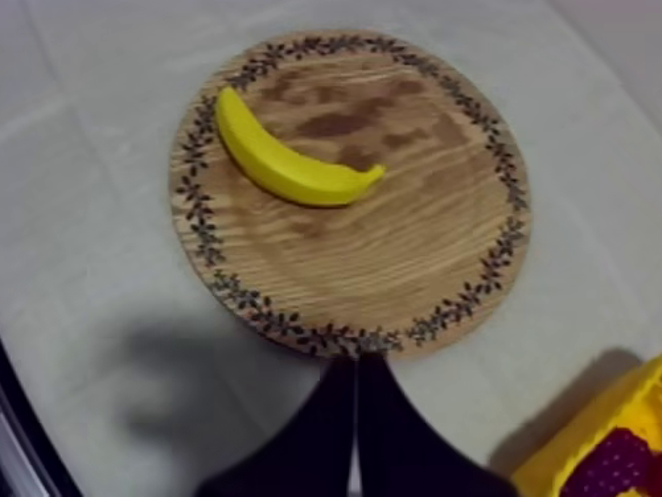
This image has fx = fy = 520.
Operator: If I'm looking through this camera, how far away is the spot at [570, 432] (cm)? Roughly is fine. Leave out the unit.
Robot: 32
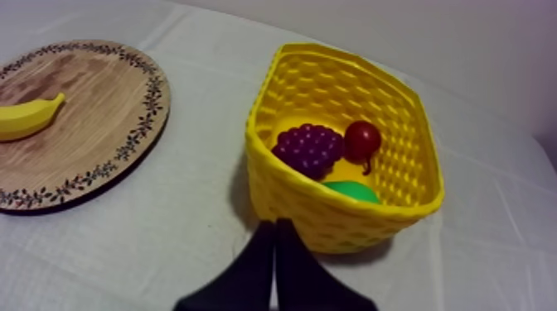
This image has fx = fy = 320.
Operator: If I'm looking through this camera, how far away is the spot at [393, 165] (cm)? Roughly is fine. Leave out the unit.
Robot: 36
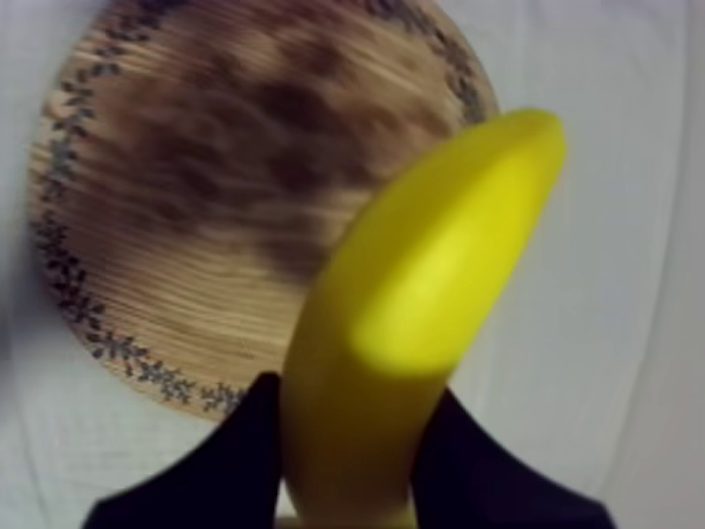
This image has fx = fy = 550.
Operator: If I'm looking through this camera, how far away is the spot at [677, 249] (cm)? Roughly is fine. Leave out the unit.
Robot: 45
